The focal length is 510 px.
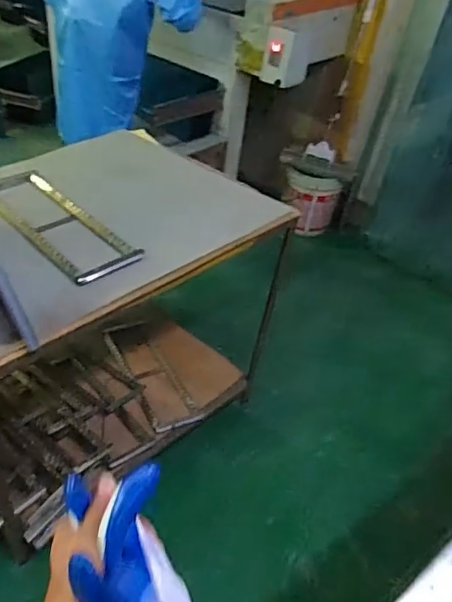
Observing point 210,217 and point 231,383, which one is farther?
point 231,383

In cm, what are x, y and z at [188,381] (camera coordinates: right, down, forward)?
(-14.9, 29.9, 182.3)

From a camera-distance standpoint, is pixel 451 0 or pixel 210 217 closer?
pixel 210 217

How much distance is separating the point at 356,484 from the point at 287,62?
1.670 metres

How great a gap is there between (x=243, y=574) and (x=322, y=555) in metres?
0.241

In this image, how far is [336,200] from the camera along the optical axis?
2.902m

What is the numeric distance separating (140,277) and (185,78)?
3.691 ft

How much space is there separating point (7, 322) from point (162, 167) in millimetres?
813

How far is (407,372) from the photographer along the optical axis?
7.235ft

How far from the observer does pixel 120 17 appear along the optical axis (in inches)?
78.36

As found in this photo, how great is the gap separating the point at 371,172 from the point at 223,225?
4.916 ft

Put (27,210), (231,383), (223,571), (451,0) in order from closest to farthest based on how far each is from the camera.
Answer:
(27,210) → (223,571) → (231,383) → (451,0)

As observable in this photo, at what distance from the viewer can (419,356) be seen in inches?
91.56

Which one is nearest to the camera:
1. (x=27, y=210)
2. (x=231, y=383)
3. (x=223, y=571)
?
(x=27, y=210)

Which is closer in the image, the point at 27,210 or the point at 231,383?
the point at 27,210

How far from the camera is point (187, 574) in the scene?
1460 mm

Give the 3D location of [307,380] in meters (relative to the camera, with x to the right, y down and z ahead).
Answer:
(0.315, 0.350, 2.211)

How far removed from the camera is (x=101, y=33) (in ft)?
6.589

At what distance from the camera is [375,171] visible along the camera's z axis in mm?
2836

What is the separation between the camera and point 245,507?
5.210 ft

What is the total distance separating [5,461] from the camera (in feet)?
4.392

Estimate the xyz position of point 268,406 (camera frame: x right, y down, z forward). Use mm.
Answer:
(143, 421, 1998)

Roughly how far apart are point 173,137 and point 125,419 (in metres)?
1.266
